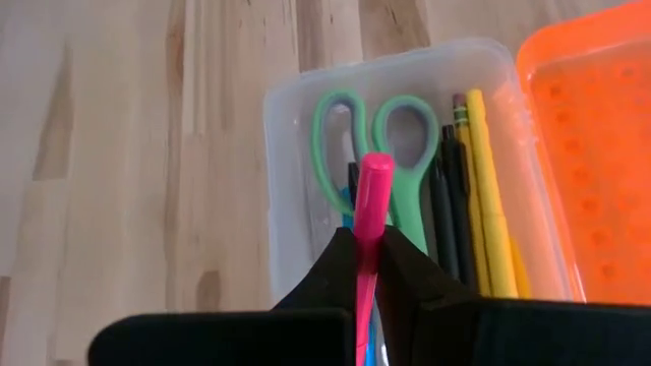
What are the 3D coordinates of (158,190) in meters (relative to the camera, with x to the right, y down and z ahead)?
(-0.120, 0.006, 0.226)

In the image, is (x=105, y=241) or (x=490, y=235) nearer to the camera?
(x=490, y=235)

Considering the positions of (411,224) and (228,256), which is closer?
(411,224)

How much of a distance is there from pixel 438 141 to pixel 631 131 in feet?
0.325

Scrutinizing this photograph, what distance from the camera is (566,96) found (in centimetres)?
18.3

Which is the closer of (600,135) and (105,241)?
(600,135)

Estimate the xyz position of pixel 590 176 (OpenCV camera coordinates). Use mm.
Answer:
(138, -3, 174)

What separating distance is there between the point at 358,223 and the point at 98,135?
0.242m

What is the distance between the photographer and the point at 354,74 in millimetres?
177

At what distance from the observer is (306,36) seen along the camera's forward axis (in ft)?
0.749

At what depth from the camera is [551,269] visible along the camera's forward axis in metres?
0.153

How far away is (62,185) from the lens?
242mm

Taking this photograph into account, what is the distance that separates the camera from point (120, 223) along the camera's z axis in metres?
0.226

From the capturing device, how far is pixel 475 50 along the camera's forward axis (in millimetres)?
169

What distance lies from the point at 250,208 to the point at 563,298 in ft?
0.566

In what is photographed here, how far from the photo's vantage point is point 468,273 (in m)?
0.166

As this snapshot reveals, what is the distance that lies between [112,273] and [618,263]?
0.298 m
